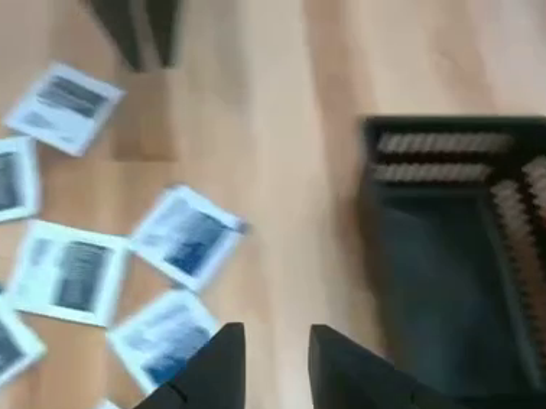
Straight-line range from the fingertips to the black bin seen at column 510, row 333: 20.9 cm.
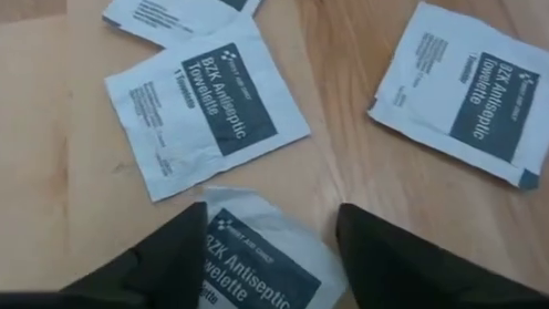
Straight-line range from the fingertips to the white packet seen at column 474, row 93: 6.3 cm.
